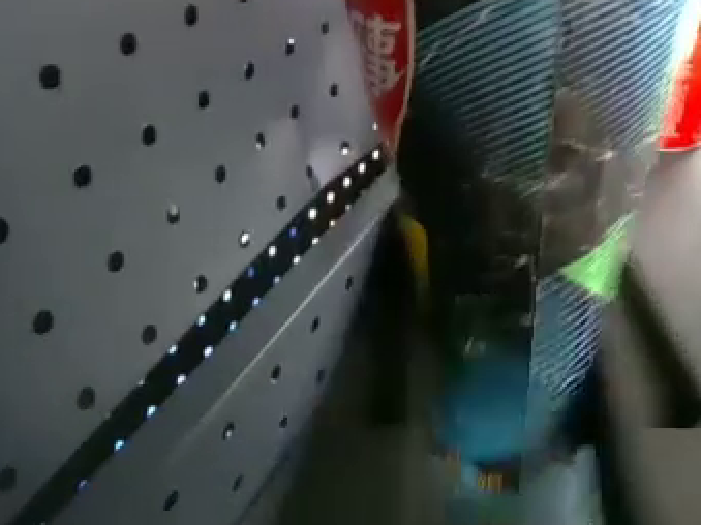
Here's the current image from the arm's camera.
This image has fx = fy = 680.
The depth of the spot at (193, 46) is 17.5 cm.
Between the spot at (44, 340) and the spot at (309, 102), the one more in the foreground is the spot at (44, 340).
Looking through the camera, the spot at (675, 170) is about 38.5 cm away.
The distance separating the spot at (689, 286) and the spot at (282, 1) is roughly 21.5 cm.
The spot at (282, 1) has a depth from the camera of 19.2 cm.
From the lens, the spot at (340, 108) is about 23.0 cm away.
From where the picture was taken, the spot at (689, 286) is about 29.0 cm away.
